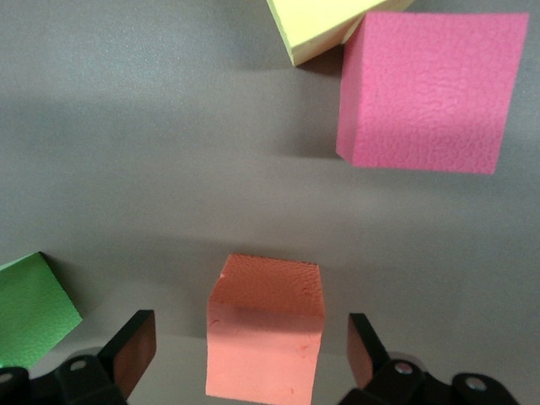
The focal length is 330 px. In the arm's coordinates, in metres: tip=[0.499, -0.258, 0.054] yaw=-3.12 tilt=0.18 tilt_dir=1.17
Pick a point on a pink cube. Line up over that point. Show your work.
Pink cube: pixel (265, 320)
Where the gripper would land: (252, 327)
Gap right in the picture ≈ 0.006 m
Gap up in the picture ≈ 0.005 m
Picture right, in the arm's axes = (cos(yaw), sin(yaw)) = (cos(-3.12), sin(-3.12)) = (-1.000, -0.022)
Picture up, in the arm's axes = (-sin(yaw), cos(yaw)) = (0.022, -1.000)
Move = gap right × picture right + gap up × picture up = 0.006 × (-1.000, -0.022) + 0.005 × (0.022, -1.000) = (-0.006, -0.005) m
Target = tip + move = (0.499, -0.258) + (-0.006, -0.005) = (0.493, -0.263) m
Length of the move = √((-0.006)² + (-0.005)²) = 0.008 m
Lined up before the move (within 0.02 m)? 0.008 < 0.02, so yes
